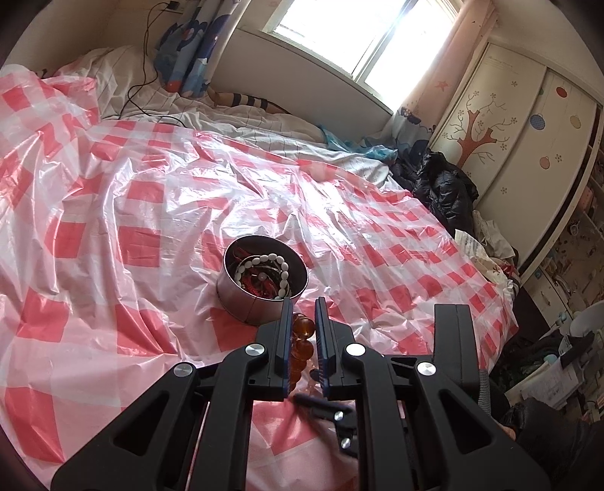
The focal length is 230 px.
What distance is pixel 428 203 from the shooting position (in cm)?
93.0

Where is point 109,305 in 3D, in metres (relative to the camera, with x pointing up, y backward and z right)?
(-0.056, -0.159, -0.181)

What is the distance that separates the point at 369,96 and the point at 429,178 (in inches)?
25.44

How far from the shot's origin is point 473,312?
1.572 feet

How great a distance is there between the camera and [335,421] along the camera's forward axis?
0.15 metres

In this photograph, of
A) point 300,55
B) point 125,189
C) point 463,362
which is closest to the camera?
point 463,362

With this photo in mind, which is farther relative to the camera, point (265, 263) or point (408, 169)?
point (408, 169)

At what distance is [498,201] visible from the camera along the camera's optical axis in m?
1.18

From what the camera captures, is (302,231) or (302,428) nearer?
(302,428)

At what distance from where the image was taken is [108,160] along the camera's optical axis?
0.27m

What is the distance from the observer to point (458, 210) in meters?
0.89

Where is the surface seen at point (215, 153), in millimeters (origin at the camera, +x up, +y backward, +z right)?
(227, -517, -213)

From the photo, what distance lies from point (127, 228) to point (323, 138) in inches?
41.14

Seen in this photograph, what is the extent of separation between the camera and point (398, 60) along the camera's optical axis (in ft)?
3.63

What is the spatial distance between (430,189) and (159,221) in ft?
3.55

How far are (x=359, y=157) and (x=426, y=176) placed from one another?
13.82 inches

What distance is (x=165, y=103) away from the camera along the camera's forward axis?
0.57 metres

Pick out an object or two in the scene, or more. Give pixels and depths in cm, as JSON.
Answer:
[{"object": "bed", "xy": [338, 157], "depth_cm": 90.1}]
